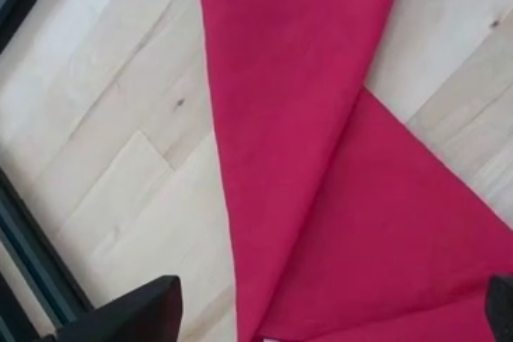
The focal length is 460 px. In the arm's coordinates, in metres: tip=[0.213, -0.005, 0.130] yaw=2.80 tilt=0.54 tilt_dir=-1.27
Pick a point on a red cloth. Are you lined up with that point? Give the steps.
Red cloth: at (372, 244)
Going straight down, the gripper lands at: (406, 274)
Offset right in the picture ≈ -0.019 m
Offset up in the picture ≈ 0.017 m
Picture right, in the arm's axes = (cos(yaw), sin(yaw)) = (cos(2.80), sin(2.80)) = (-0.942, 0.335)
Picture up, in the arm's axes = (-sin(yaw), cos(yaw)) = (-0.335, -0.942)
Move = offset right × picture right + offset up × picture up = -0.019 × (-0.942, 0.335) + 0.017 × (-0.335, -0.942) = (0.012, -0.022) m
New position = tip + move = (0.213, -0.005) + (0.012, -0.022) = (0.225, -0.027) m
Length of the move = √(0.012² + (-0.022)²) = 0.025 m
Lined up (within 0.02 m)? 0.025 ≥ 0.02, so no
